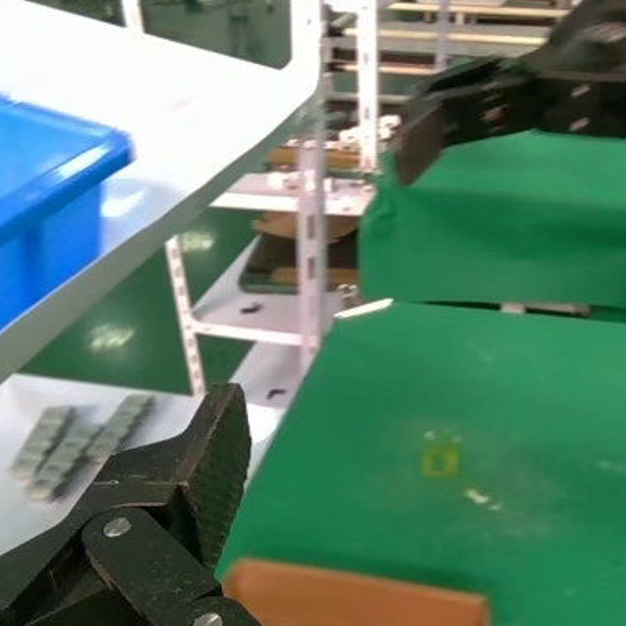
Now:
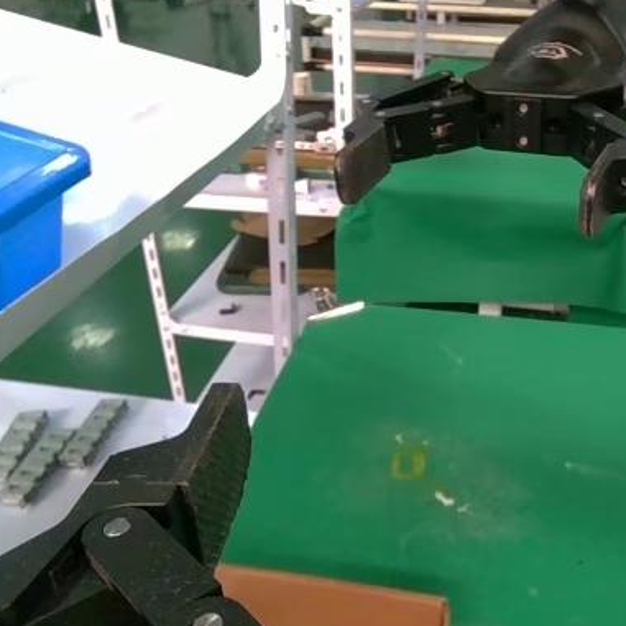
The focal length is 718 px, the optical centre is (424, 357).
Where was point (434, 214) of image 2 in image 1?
[459, 212]
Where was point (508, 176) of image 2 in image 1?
[534, 174]
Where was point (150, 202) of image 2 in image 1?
[185, 194]
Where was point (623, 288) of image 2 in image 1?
out of view
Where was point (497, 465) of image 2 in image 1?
[530, 463]
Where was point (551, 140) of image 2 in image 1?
[608, 123]
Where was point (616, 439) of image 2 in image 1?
out of view
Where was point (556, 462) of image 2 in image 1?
[590, 461]
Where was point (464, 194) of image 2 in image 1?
[489, 193]
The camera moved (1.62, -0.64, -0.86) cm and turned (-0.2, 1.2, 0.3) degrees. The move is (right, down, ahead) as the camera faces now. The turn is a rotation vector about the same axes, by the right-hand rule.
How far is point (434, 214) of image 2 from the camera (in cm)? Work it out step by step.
In image 1: (459, 212)
Lens distortion: small
With the camera's turn undone = (459, 212) rotated by (0.2, -1.2, -0.3) degrees = (443, 209)
Shift in x = 443 − 434 = 9 px, too small to triangulate
Depth by eye ≈ 135.9 cm
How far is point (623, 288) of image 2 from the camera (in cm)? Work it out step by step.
In image 1: out of view, so can't triangulate
Depth by eye ≈ 136.8 cm
